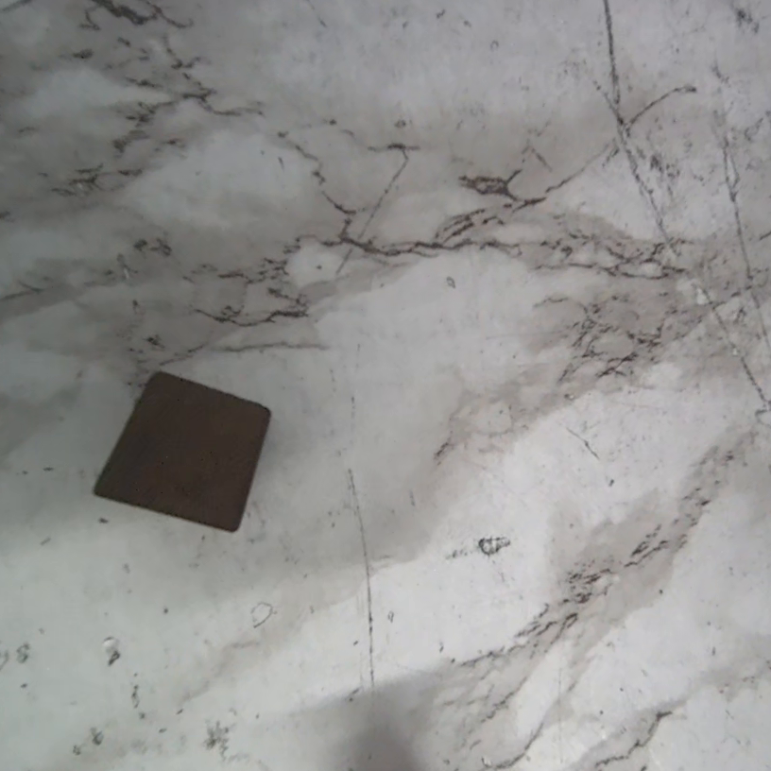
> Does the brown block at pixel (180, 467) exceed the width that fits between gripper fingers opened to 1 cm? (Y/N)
Y
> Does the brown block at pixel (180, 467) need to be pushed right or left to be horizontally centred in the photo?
right
